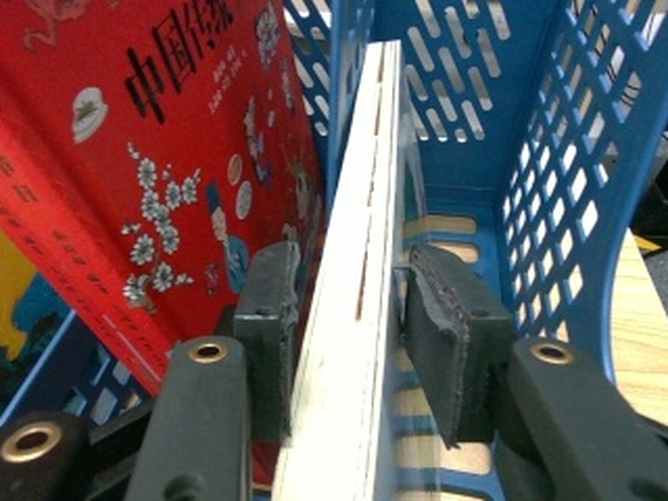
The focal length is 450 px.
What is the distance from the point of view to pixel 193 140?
0.12 m

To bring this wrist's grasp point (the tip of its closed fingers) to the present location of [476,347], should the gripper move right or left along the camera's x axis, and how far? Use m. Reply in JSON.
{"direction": "right", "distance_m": 0.019}

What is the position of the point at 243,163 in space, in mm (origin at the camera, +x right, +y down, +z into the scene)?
(-32, -30, 157)

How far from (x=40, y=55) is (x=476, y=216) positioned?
0.850 feet

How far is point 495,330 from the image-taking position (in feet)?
0.24

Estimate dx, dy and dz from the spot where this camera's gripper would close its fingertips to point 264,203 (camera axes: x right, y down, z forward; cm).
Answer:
(-3.1, -2.7, 6.4)

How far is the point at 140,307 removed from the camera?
9.8 cm

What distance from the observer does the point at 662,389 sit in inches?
8.59

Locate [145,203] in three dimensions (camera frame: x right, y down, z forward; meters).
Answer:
(-0.042, -0.011, 0.099)

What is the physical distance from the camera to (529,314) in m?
0.20

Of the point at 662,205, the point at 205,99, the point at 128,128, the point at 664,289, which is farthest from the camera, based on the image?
the point at 662,205

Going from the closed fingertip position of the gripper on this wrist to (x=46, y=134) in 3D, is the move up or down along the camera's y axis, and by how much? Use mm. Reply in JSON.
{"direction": "up", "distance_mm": 28}

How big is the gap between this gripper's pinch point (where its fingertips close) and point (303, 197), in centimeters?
13.0

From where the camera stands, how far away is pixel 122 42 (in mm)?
92

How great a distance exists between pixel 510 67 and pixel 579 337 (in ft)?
0.48

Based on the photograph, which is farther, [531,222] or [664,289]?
[664,289]

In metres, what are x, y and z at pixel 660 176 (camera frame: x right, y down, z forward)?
(0.836, -0.190, 1.196)

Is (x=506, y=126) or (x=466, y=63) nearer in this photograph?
(x=466, y=63)

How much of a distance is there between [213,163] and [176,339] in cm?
5.4

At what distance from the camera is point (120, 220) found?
0.297 ft

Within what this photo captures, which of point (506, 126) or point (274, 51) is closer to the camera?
point (274, 51)

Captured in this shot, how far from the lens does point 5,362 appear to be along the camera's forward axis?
0.515 ft

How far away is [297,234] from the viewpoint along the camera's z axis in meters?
0.22

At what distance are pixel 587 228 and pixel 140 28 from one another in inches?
5.84

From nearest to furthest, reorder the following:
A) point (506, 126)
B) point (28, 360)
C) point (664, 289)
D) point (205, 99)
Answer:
point (205, 99) < point (28, 360) < point (506, 126) < point (664, 289)

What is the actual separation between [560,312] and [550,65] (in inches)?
4.52
